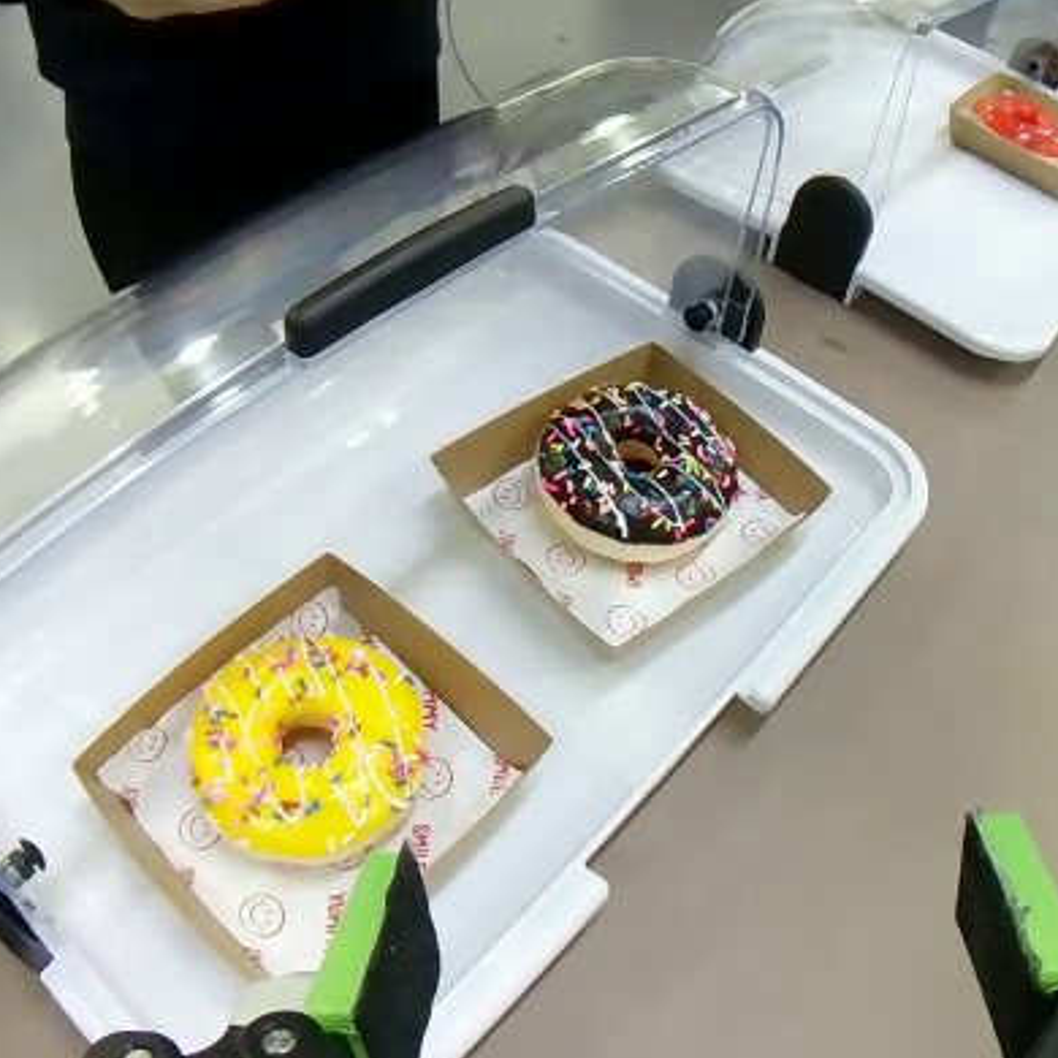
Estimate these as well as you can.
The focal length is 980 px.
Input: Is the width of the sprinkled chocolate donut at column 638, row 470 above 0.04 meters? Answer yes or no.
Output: yes
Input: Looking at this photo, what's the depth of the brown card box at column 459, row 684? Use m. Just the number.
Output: 0.384
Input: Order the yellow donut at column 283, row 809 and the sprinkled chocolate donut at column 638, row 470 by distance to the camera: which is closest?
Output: yellow donut
